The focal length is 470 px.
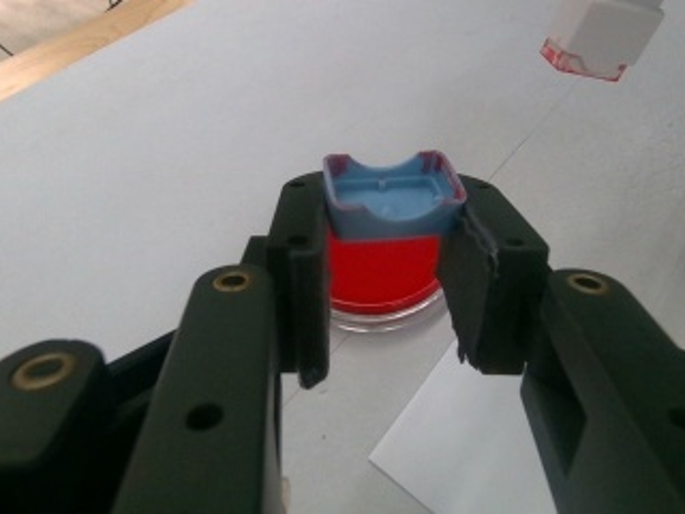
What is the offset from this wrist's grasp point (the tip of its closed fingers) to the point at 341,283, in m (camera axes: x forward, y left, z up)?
(0.084, 0.008, -0.016)

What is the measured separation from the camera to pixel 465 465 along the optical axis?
0.523ft

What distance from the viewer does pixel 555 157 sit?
0.245 m

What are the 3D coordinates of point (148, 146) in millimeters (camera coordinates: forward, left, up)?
(276, 114, 65)

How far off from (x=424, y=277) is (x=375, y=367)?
42mm

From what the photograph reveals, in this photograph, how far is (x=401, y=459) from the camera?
0.532 ft

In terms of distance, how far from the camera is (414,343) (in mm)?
188

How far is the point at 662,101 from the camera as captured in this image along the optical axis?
0.266m

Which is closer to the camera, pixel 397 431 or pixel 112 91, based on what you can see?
pixel 397 431

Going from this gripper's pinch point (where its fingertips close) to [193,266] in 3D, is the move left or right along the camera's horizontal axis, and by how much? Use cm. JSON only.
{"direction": "left", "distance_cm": 7.7}

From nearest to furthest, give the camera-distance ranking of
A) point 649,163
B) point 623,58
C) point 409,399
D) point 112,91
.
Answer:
point 623,58 → point 409,399 → point 649,163 → point 112,91

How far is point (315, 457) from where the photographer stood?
16.5 cm

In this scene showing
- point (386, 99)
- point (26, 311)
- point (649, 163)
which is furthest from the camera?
point (386, 99)

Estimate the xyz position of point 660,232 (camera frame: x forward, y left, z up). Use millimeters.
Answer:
(211, -148, 11)

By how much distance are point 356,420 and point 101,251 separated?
0.150 meters

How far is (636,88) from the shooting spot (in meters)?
0.274

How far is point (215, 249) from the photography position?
0.225 meters

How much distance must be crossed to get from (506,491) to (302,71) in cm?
26.8

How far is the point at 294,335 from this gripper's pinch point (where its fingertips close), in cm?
3.9

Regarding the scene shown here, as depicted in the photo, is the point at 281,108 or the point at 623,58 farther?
the point at 281,108

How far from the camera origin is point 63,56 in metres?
0.381

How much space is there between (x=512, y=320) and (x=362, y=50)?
295 mm

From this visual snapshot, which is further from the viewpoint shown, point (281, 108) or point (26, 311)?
point (281, 108)

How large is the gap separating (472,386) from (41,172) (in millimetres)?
260

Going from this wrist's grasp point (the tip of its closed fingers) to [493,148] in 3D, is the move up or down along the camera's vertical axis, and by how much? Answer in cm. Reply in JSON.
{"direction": "up", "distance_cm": 5.5}

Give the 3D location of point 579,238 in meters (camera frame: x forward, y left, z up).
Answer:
(0.213, -0.110, 0.008)
